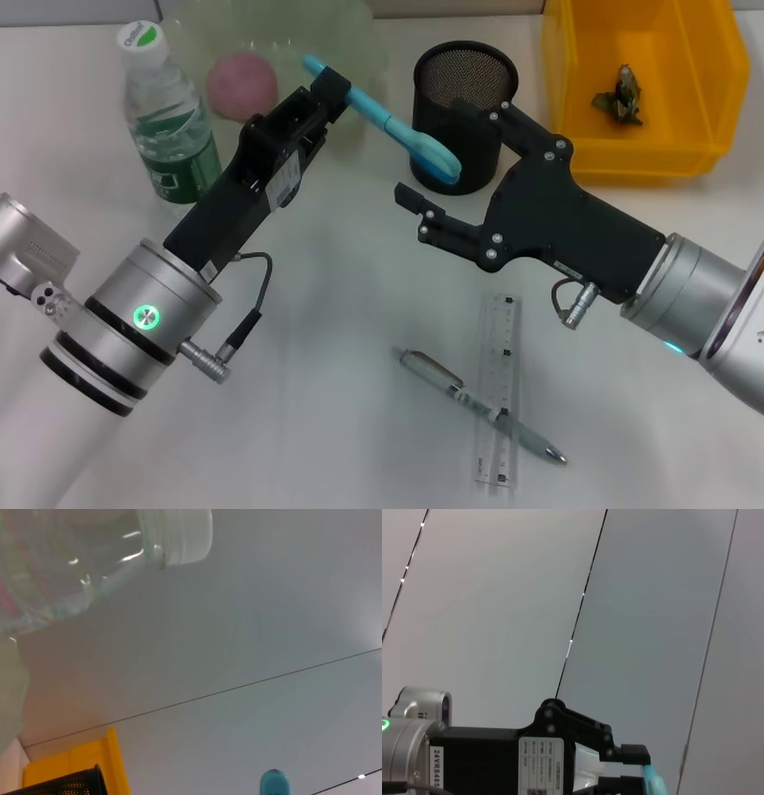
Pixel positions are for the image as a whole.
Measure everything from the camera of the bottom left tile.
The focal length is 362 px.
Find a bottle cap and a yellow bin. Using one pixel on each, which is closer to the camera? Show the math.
Bottle cap: at (179, 536), depth ≈ 12.9 cm
Yellow bin: at (72, 762), depth ≈ 46.1 cm
Compare the depths: 12.9 < 46.1
Closer: bottle cap
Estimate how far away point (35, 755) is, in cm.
51.5
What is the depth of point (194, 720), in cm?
57.7
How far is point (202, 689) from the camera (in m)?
0.54
